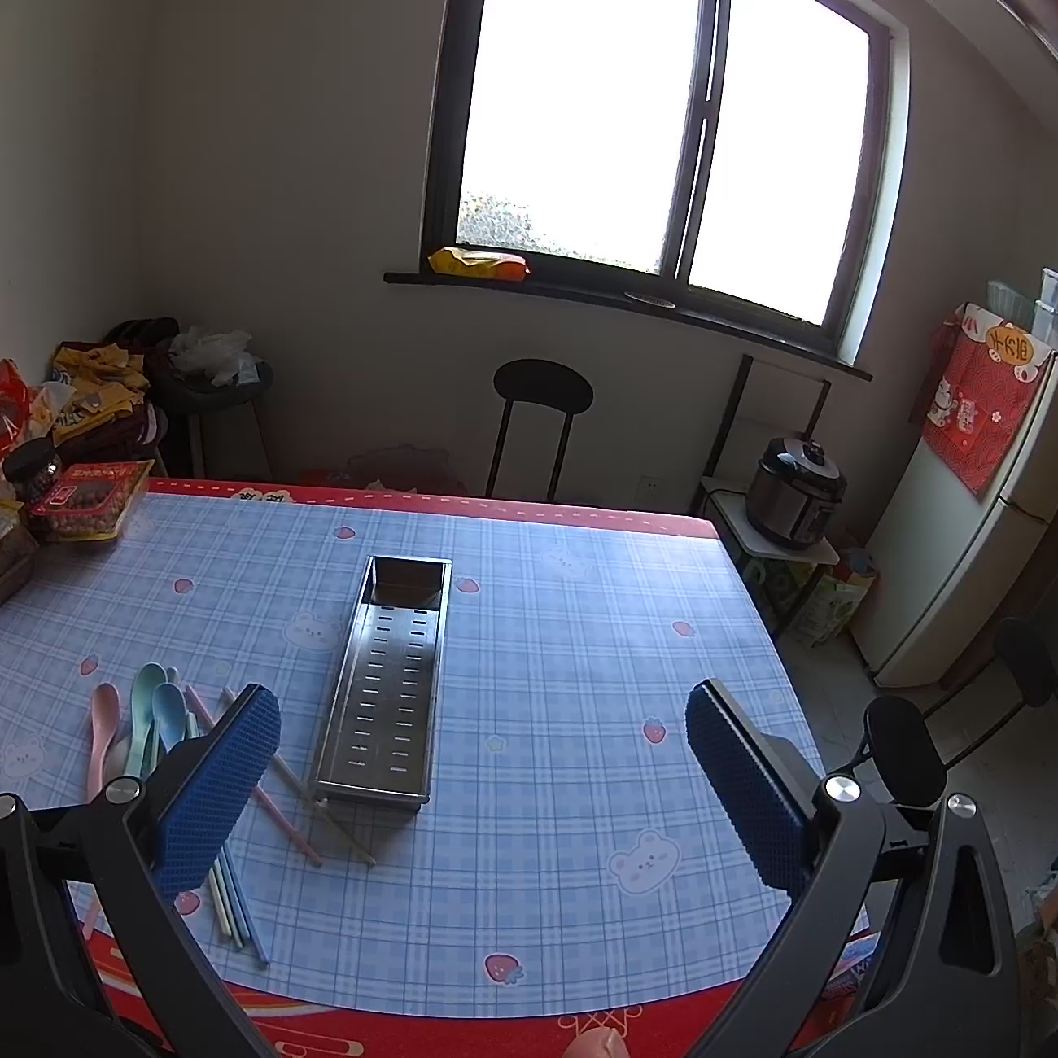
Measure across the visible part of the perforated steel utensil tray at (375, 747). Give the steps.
Actual size ≈ 10.0 cm
Edges: (338, 676), (439, 686)
Size in pixels = √((439 - 338)² + (686 - 676)²) = 101 px
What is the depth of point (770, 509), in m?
1.253
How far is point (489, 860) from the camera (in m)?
0.348
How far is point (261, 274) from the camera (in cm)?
112.7
